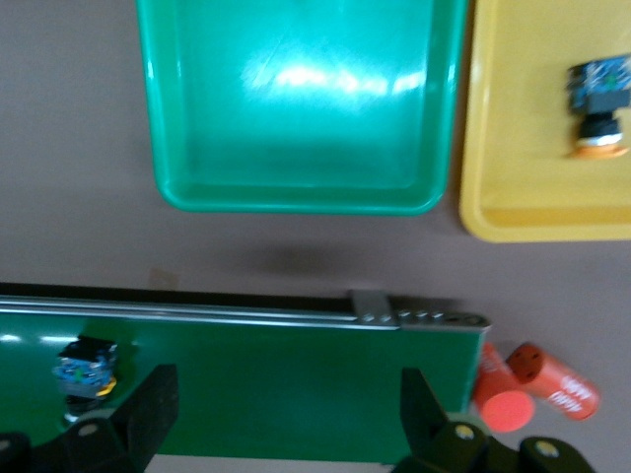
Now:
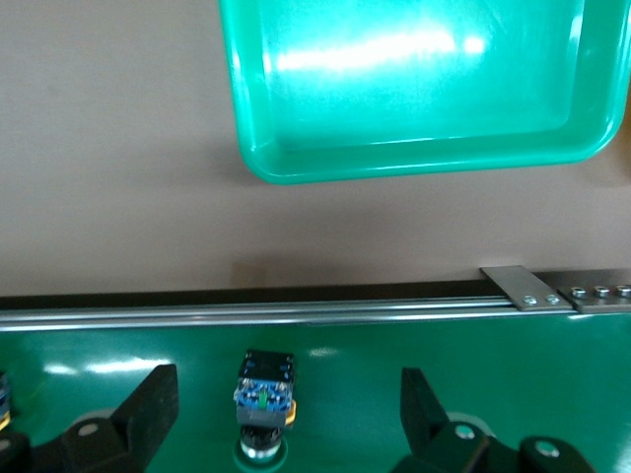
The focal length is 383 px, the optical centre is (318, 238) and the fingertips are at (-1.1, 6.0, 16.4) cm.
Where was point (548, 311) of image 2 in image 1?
[377, 327]
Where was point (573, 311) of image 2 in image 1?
[396, 328]
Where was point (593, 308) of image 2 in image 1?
[409, 327]
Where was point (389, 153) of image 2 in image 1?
[275, 194]
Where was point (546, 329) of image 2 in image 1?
[370, 340]
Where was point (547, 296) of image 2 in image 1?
[382, 315]
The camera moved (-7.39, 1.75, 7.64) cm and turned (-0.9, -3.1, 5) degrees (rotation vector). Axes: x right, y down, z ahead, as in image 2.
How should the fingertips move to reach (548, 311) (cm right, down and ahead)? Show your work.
Match in image 1: (377, 327)
Lens distortion: small
With the camera's turn undone = (377, 327) rotated by (0.9, 3.1, -5) degrees = (406, 315)
Shift in x = 406 − 548 = -142 px
Pixels from centre = 406 − 318 = 88 px
Depth = (focal length × move right − pixels from centre × move ahead) / shift = (383 × (-7.39) − 88 × 7.64) / (-142) = (-2830.37 − 672.32) / (-142) = -3502.69 / (-142) = 24.7 cm
Right of the camera ≈ 15.1 cm
Down from the camera ≈ 4.8 cm
Offset = (right, down, depth) − fingertips = (15.1, 4.8, 24.7) − (-1.1, 6.0, 16.4) = (16.2, -1.2, 8.3) cm
Between the fingers? no
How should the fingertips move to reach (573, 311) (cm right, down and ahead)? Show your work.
Match in image 1: (396, 328)
Lens distortion: small
With the camera's turn undone = (396, 328) rotated by (0.9, 3.1, -5) degrees = (425, 315)
Shift in x = 425 − 573 = -148 px
Pixels from centre = 425 − 318 = 107 px
Depth = (focal length × move right − pixels from centre × move ahead) / shift = (383 × (-7.39) − 107 × 7.64) / (-148) = (-2830.37 − 817.48) / (-148) = -3647.85 / (-148) = 24.6 cm
Right of the camera ≈ 16.6 cm
Down from the camera ≈ 4.8 cm
Offset = (right, down, depth) − fingertips = (16.6, 4.8, 24.6) − (-1.1, 6.0, 16.4) = (17.7, -1.2, 8.2) cm
Between the fingers? no
